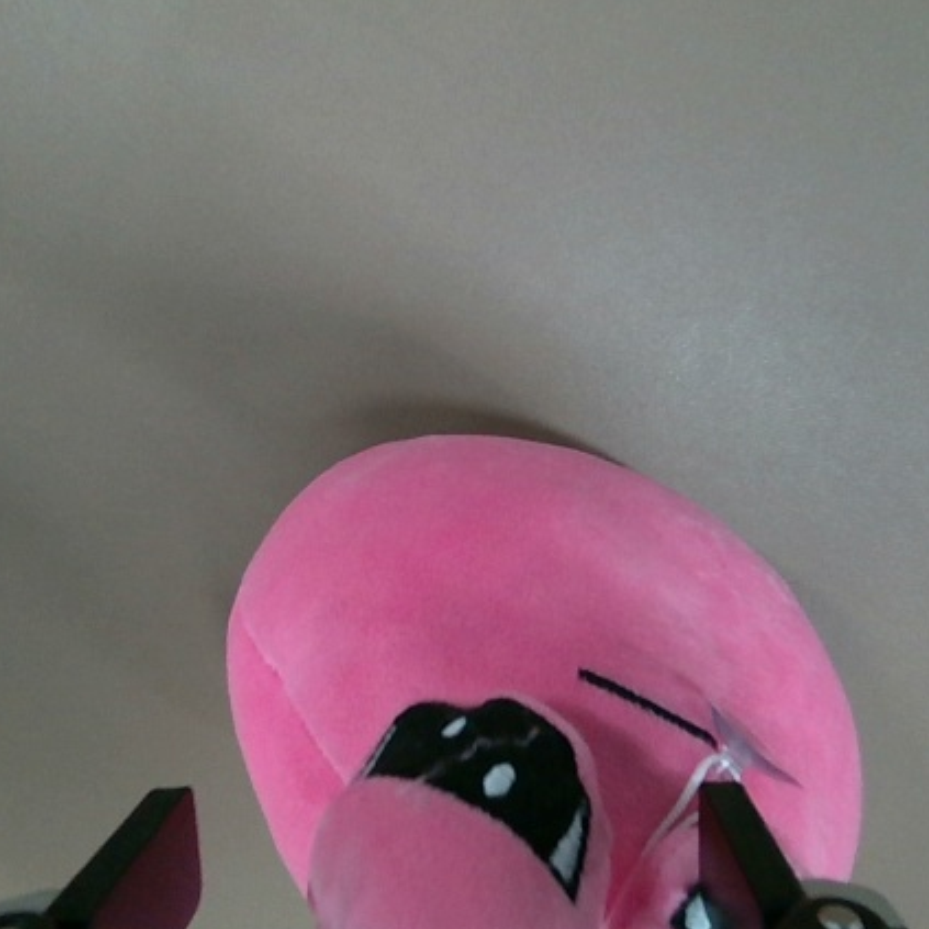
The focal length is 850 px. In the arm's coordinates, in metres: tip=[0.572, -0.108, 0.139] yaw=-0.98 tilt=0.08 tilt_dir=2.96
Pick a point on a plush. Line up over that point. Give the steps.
Plush: pixel (504, 646)
Spot straight below the gripper: (450, 800)
Gap right in the picture ≈ 0.009 m
Gap up in the picture ≈ 0.020 m
Picture right, in the arm's axes = (cos(yaw), sin(yaw)) = (cos(-0.98), sin(-0.98)) = (0.557, -0.830)
Picture up, in the arm's axes = (-sin(yaw), cos(yaw)) = (0.830, 0.557)
Move = gap right × picture right + gap up × picture up = 0.009 × (0.557, -0.830) + 0.020 × (0.830, 0.557) = (0.022, 0.004) m
Target = tip + move = (0.572, -0.108) + (0.022, 0.004) = (0.594, -0.104) m
Length of the move = √(0.022² + 0.004²) = 0.022 m
Lined up already (within 0.02 m)? 0.022 ≥ 0.02, so no
